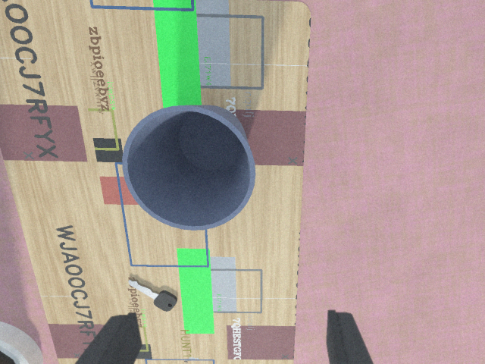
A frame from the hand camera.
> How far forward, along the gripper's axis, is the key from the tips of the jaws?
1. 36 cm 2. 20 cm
2.
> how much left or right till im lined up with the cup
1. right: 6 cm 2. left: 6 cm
2.
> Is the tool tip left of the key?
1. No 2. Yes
1.
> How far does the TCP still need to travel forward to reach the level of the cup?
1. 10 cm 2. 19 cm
2.
